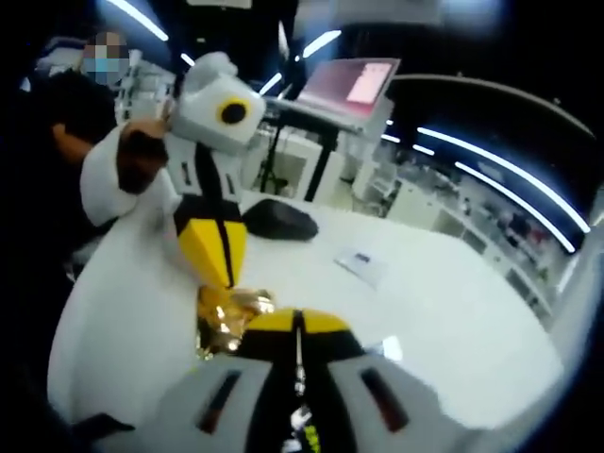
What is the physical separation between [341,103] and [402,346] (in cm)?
55.7

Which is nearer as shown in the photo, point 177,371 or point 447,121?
point 177,371

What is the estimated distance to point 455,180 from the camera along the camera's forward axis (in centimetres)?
374.6

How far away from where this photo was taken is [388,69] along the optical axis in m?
0.36

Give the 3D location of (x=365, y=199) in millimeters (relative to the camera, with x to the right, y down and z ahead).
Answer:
(1186, -452, 3456)

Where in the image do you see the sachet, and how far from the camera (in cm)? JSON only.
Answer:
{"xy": [225, 317], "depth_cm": 13.1}

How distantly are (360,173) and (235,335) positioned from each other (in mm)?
3765

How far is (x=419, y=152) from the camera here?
4.19 m

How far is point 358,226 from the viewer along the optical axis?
0.39 meters

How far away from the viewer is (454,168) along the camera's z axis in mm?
3704

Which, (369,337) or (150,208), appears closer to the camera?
(369,337)

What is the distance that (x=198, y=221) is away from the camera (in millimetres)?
127

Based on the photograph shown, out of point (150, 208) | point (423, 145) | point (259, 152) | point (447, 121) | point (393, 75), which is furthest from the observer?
point (423, 145)

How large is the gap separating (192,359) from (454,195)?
17.773ft

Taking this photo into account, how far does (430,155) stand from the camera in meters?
4.03

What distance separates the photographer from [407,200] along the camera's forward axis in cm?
249.5

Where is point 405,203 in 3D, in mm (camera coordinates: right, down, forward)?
(1485, -298, 2519)

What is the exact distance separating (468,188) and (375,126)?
283.1 centimetres
